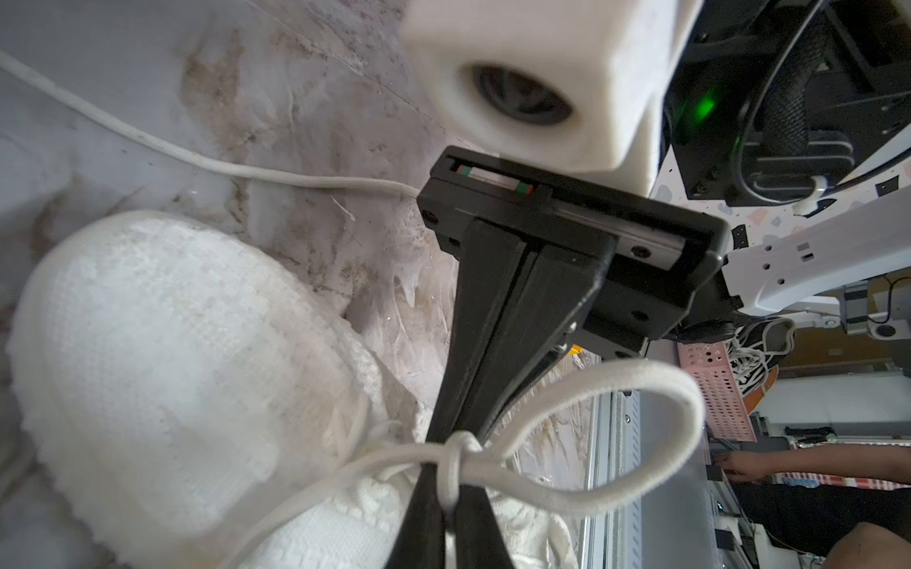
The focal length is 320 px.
Where do I need to move, side to side and up and down, to be pointing at the small knot near (463, 443), in centimetres? Format: JSON Use signs: + is right and down. Answer: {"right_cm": 0.4, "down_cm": -1.2}
